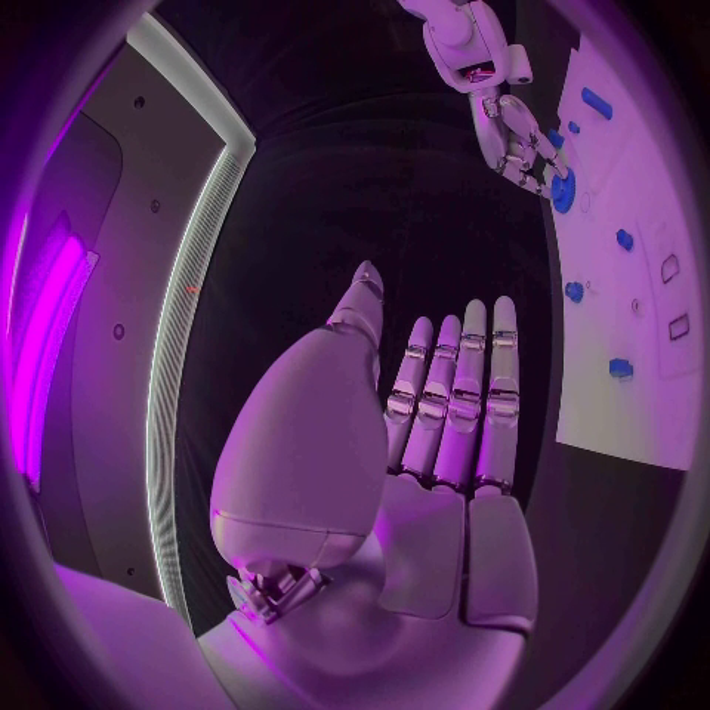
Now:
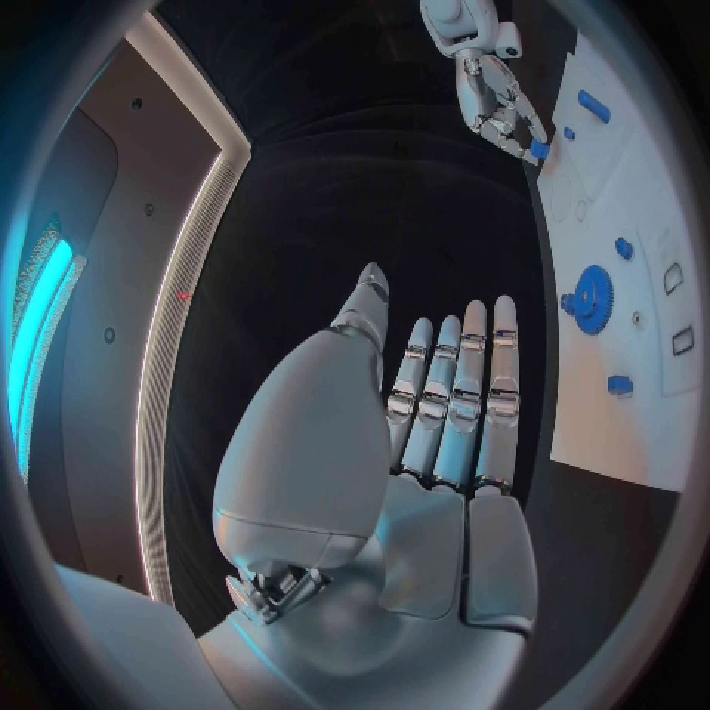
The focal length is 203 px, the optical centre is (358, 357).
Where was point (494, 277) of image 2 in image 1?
[498, 270]
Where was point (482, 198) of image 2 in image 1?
[488, 188]
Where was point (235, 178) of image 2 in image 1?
[240, 171]
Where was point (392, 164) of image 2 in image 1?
[398, 155]
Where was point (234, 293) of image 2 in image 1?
[242, 285]
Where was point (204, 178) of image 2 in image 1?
[209, 172]
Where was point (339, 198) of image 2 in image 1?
[345, 189]
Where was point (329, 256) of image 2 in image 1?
[336, 247]
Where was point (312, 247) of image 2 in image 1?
[320, 238]
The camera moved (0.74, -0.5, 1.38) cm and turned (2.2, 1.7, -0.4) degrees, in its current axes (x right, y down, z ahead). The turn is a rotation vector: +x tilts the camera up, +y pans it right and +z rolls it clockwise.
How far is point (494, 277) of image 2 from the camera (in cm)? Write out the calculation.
In image 1: (498, 270)
Lens distortion: too large to triangulate
Estimated depth ≈ 53.7 cm
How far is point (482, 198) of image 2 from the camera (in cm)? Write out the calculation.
In image 1: (488, 188)
Lens distortion: too large to triangulate
Estimated depth ≈ 60.0 cm
